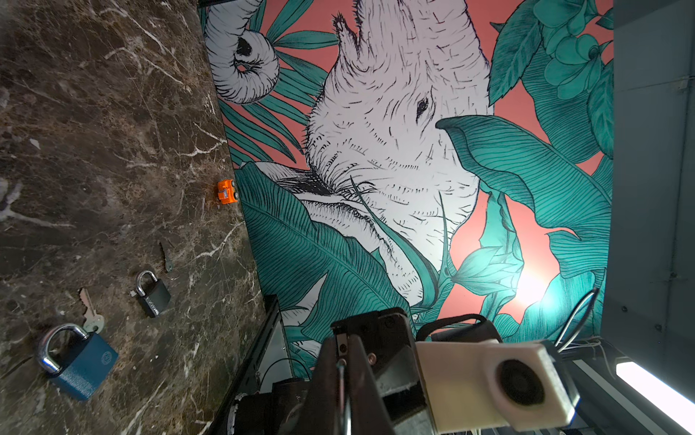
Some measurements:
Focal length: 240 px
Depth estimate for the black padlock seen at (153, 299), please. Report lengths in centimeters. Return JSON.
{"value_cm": 28.4}

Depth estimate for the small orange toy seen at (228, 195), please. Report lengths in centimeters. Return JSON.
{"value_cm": 47.7}

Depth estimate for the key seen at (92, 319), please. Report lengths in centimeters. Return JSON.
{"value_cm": 22.9}

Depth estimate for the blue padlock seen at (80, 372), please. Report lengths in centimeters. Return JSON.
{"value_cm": 20.2}

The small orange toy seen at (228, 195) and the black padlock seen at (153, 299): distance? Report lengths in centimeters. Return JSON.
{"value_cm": 23.0}

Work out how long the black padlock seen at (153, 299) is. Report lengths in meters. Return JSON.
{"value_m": 0.050}

